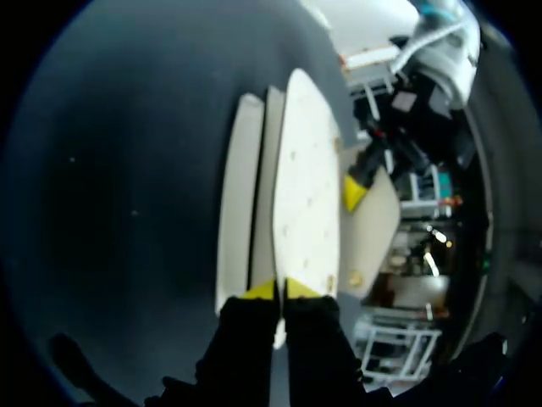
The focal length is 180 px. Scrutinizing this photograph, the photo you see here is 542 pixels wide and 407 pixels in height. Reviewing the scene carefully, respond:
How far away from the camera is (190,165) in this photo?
109 millimetres

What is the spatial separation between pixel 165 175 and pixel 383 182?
204mm

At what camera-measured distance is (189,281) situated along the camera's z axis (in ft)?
0.340

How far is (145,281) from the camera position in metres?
0.080

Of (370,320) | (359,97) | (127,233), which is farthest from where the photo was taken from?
(359,97)

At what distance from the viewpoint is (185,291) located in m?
0.101

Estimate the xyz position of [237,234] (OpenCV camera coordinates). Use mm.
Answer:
(-32, 18, 137)

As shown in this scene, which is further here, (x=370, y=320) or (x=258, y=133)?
(x=370, y=320)

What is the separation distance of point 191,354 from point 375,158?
0.251m

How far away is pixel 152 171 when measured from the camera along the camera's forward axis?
88 mm

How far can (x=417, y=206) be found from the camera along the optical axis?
1877 millimetres

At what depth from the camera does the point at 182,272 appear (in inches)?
3.97

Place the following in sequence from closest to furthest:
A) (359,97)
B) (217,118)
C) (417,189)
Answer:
(217,118), (417,189), (359,97)

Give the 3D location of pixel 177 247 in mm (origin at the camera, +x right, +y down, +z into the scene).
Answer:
(-65, 23, 100)

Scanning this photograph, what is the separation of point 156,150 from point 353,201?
0.658ft

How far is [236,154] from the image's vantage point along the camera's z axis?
0.139 metres

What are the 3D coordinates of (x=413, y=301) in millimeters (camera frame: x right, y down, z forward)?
(2861, 1927, 2676)

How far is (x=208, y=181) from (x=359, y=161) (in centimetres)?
15.9

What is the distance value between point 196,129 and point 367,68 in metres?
3.668

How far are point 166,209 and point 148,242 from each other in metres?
0.024

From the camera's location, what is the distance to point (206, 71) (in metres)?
0.112

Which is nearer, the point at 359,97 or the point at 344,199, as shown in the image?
the point at 344,199

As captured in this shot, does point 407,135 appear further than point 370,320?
No
